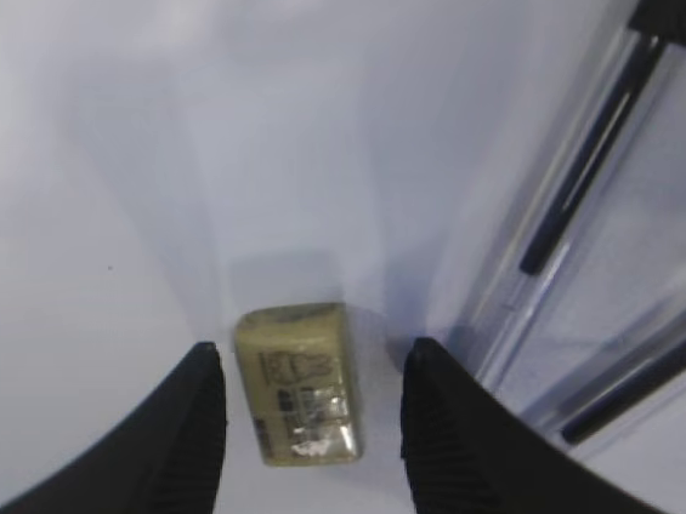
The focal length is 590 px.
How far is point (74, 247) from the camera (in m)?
0.128
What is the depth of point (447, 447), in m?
0.087
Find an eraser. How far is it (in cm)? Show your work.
Location: (298, 381)
Edges: (288, 305), (309, 465)
Span in the image = √((309 - 288)² + (465 - 305)²) = 161 px
Physical span ≈ 3.3 cm
Depth = focal length · physical span / span in the image = 590 · 3.3 / 161 = 12.1 cm
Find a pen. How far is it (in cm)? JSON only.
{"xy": [585, 196], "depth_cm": 10.9}
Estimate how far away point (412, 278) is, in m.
0.120
